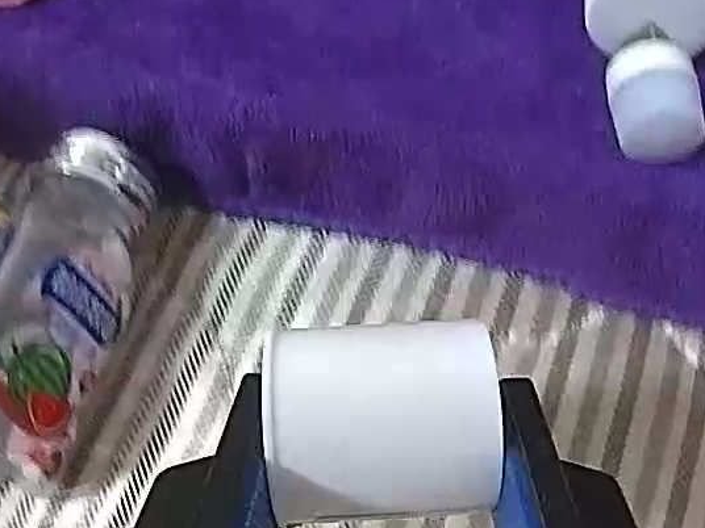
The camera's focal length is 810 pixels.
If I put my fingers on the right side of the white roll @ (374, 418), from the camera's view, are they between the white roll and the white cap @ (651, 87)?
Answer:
Yes
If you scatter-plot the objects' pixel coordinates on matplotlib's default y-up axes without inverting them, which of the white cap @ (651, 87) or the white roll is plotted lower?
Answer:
The white cap
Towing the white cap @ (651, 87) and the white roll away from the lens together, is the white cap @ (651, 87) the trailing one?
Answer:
No
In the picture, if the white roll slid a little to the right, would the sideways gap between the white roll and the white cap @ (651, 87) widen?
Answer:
No
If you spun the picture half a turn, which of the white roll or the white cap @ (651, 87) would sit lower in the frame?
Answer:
The white cap
